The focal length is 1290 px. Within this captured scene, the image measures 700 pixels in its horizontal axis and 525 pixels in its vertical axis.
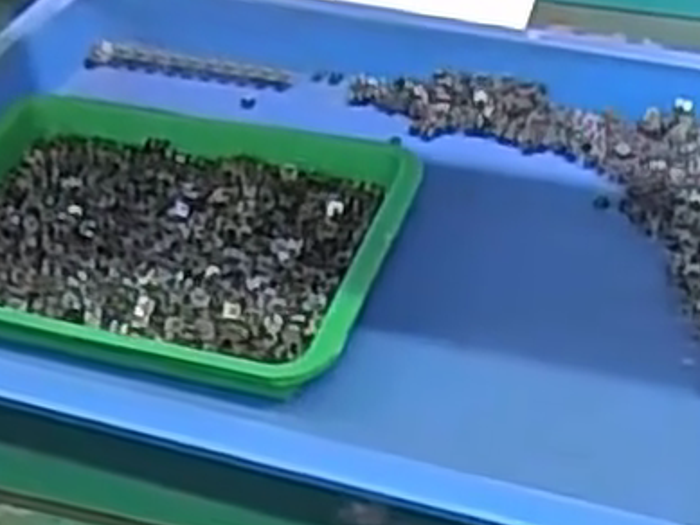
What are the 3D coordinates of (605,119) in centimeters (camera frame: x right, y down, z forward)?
(13.3, -7.5, 67.3)

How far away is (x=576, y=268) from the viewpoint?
1.903ft

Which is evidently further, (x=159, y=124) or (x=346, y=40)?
(x=346, y=40)

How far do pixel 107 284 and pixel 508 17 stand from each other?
13.28 inches

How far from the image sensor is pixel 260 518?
47.2cm

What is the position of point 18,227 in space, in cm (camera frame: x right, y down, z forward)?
(-15.2, -1.6, 59.1)

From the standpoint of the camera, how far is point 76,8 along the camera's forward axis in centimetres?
74.3

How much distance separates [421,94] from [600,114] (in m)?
0.095

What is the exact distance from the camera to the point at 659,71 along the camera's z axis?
0.681 metres

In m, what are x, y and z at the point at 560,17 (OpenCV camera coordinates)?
(0.127, -0.148, 0.779)

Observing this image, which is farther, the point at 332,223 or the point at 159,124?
the point at 159,124

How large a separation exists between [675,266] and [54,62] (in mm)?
355

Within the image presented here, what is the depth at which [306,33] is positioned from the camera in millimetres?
747

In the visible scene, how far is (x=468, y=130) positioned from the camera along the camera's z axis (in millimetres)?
673

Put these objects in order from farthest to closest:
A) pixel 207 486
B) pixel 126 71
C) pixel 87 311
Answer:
1. pixel 126 71
2. pixel 87 311
3. pixel 207 486

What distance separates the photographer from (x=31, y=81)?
0.693 metres

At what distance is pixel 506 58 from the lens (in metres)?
0.708

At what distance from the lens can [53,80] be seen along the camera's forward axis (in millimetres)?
705

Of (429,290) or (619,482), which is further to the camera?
(429,290)

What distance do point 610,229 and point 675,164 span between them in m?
0.069

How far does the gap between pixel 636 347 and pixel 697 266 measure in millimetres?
61

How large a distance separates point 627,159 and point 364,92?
14.8 centimetres

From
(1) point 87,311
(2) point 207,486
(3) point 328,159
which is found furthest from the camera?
(3) point 328,159
